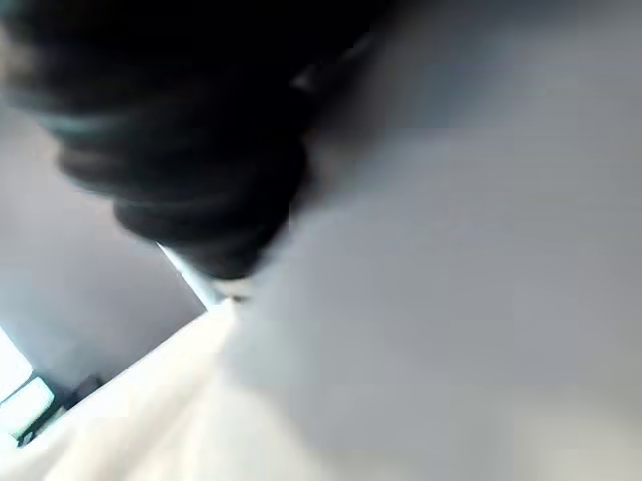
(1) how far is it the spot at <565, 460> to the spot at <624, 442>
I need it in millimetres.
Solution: 21 millimetres or so.
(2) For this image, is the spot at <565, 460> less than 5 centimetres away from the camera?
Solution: nope
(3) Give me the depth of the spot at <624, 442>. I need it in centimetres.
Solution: It's 11.3 centimetres away.
